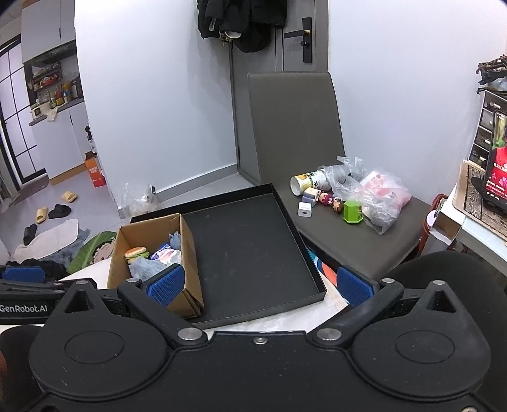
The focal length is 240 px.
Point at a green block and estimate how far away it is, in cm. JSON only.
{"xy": [352, 210], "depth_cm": 61.0}
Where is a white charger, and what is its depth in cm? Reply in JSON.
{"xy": [305, 208], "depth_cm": 65.5}
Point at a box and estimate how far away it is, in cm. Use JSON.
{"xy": [90, 160], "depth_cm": 157.7}
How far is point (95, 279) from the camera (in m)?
0.46
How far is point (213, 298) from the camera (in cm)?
43.0
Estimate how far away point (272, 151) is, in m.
0.71
